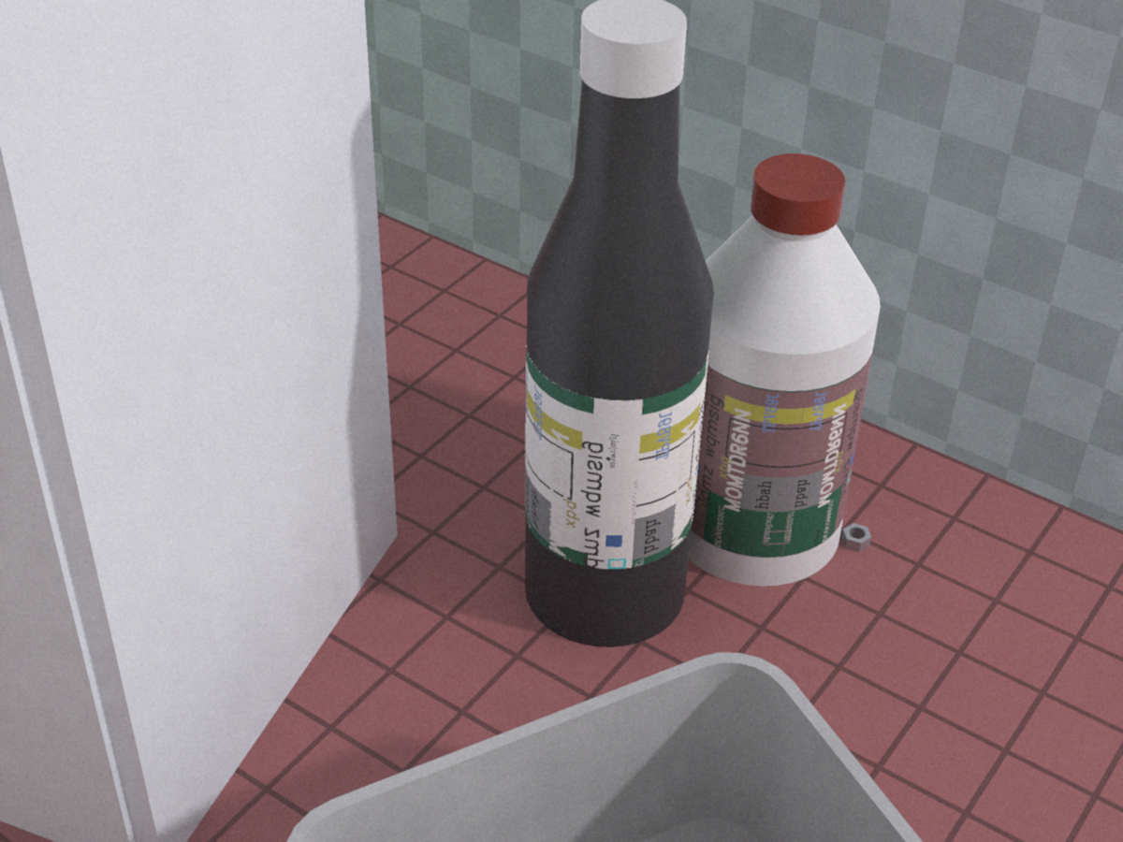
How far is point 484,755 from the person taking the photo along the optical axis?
1.528 ft

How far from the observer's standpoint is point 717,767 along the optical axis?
0.524 metres

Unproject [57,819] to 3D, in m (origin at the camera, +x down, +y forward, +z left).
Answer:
(0.125, 0.522, 0.158)

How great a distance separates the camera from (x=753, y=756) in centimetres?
51.4

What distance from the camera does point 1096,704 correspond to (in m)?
0.584

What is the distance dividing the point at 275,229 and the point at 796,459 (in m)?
0.206

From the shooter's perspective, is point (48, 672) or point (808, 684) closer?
point (48, 672)

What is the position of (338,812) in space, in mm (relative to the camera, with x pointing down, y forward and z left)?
(106, 450, 60)

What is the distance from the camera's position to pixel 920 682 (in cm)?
59.0

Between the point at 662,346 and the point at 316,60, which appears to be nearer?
the point at 316,60

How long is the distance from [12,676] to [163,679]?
0.139 ft

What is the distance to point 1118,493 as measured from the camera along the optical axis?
920 millimetres

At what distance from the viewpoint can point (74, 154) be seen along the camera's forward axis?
1.250 ft

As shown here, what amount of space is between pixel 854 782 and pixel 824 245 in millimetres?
183

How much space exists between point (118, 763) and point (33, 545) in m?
0.091

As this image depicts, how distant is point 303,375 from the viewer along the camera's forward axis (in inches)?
20.72

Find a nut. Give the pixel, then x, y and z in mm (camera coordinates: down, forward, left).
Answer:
(856, 532), at (43, 645, -114)

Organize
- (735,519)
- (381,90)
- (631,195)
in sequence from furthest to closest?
1. (381,90)
2. (735,519)
3. (631,195)
